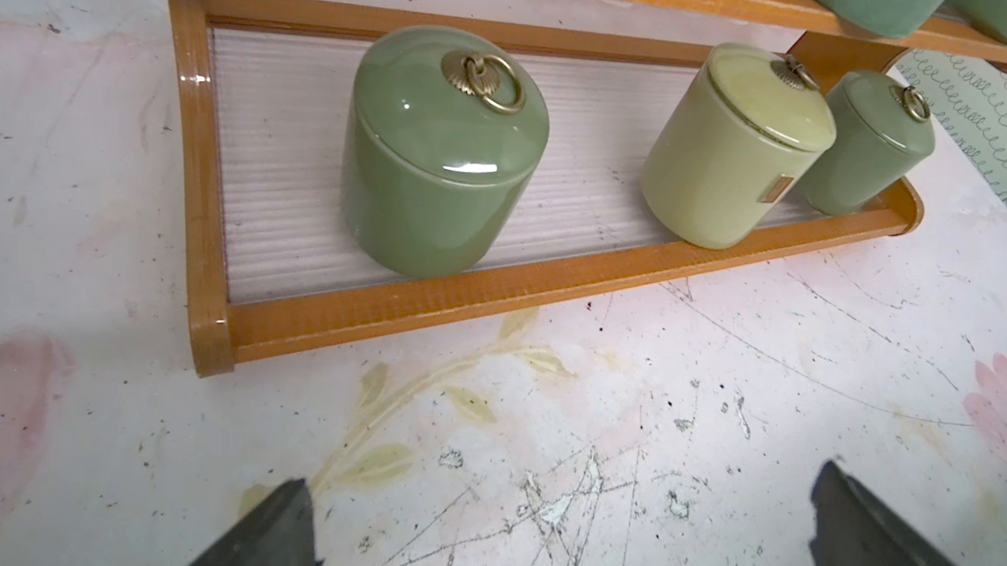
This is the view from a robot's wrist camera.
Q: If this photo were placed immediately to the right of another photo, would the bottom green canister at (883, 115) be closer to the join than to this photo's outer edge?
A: No
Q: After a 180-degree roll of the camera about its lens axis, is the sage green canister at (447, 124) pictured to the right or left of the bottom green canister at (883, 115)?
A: Right
